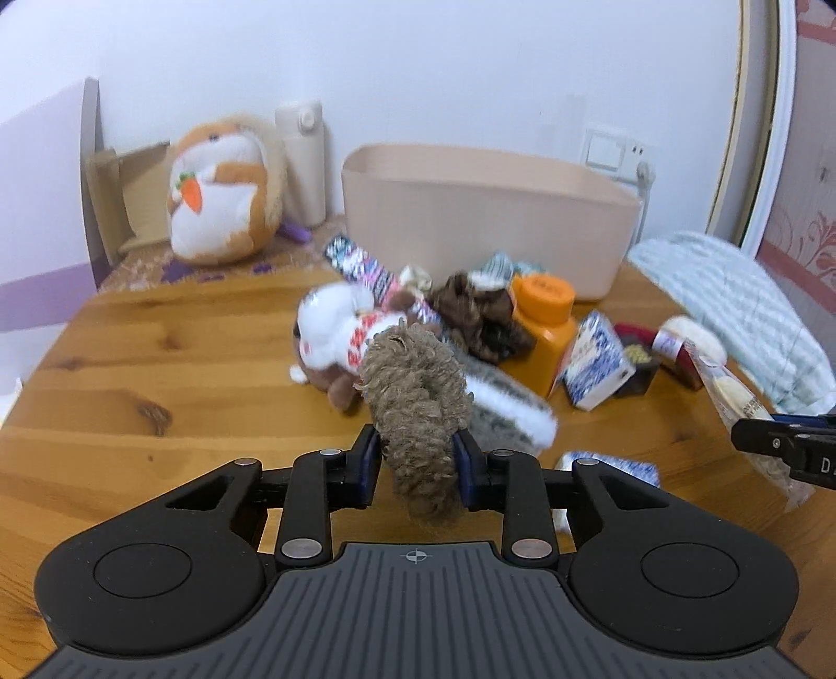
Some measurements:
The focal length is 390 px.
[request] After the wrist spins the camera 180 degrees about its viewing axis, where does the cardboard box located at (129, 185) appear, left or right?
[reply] right
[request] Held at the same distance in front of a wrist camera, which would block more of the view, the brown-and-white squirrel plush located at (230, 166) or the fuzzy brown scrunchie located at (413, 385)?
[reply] the brown-and-white squirrel plush
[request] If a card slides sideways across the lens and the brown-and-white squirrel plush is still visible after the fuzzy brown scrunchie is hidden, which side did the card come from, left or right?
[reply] right
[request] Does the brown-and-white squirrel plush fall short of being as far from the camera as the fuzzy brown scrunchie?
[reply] no
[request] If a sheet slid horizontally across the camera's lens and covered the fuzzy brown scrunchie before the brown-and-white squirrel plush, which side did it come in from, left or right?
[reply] right
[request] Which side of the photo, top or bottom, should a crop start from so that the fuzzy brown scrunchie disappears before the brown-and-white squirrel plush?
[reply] bottom
